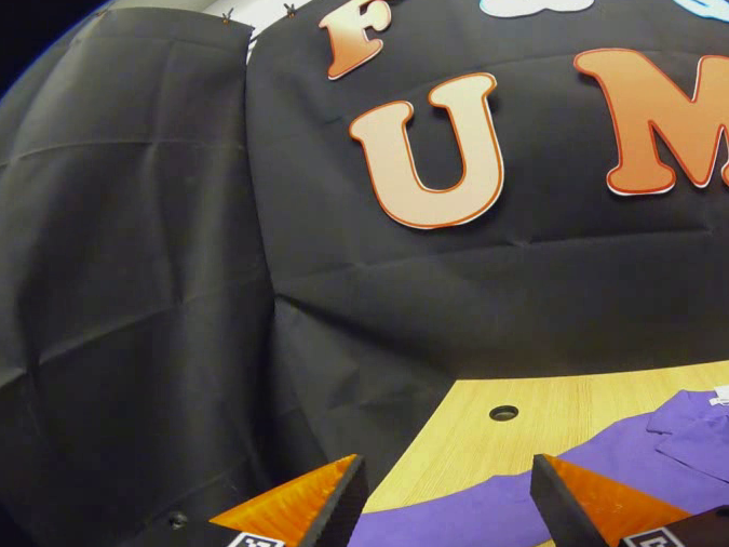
1. How far away does pixel (667, 192) sit from the point where this was shot (m)? Answer in a sentence.
It's roughly 0.408 m from the lens.
2. How far does pixel (176, 421) sit from pixel (679, 131) (m)? Tell me briefly.
Just about 1.140 m.
3. How far away does pixel (250, 419) sit from the point where this was shot (m)? Answer in a sentence.
It's 0.746 m away.
4. Which is nearer to us in this shot, pixel (647, 367) or pixel (679, 131)? Answer in a sentence.
Pixel (679, 131) is closer.
